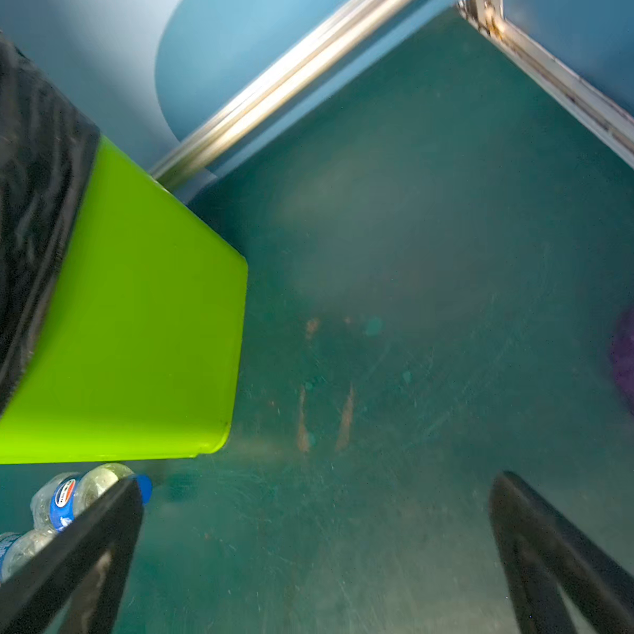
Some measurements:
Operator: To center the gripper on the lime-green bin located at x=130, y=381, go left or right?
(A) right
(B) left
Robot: B
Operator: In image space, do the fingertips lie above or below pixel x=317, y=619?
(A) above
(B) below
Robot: A
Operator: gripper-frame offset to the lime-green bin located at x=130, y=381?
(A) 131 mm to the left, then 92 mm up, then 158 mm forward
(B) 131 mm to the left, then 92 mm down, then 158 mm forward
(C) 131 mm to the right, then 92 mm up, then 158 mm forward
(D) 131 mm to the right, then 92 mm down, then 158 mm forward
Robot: B
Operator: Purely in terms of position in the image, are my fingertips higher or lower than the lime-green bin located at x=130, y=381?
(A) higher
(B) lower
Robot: B
